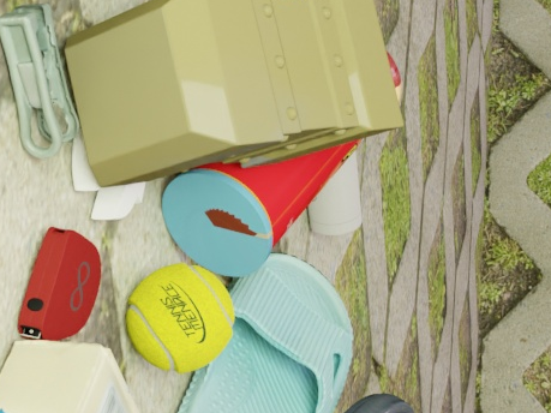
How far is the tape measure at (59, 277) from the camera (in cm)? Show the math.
Endpoints: (75, 231), (44, 340)
Real size ≈ 5.9 cm
Size in the image = √((75 - 44)² + (340 - 231)²) = 113 px
Focal length ≈ 1100 px
Depth = focal length · real size / size in the image = 1100 · 5.9 / 113 = 57.4 cm
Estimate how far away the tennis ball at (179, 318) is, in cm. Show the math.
Endpoints: (179, 262), (179, 373)
Real size ≈ 6.8 cm
Size in the image = 373 - 262 = 111 px
Depth = focal length · real size / size in the image = 1100 · 6.8 / 111 = 67.4 cm
